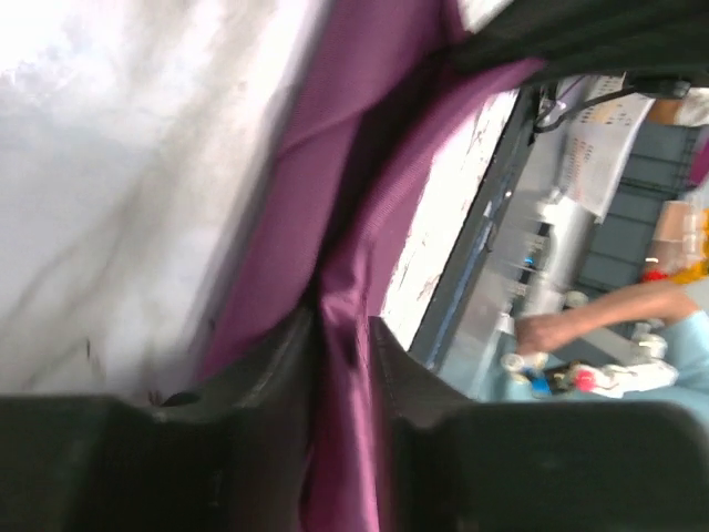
> Is the surface at column 565, row 459 more distant from the camera than 50 mm? Reply YES or NO.
NO
> Assess if the surface at column 359, row 372 is at a larger distance from the camera than the surface at column 104, row 24. Reply YES or NO.
YES
> please estimate depth for the surface at column 400, row 129
Answer in a sentence.
The distance from the camera to the surface at column 400, row 129 comes out to 149 mm.
> How far away from the viewer does the surface at column 421, row 336 sit? Answer in a sentence.
The surface at column 421, row 336 appears at a camera distance of 345 mm.
> Checking: how far is the surface at column 34, row 93 from my camera right now? Answer in a sentence.
From the lens, the surface at column 34, row 93 is about 68 mm away.
> Check: the surface at column 547, row 190 nearer than 1000 mm to camera? Reply YES or NO.
YES
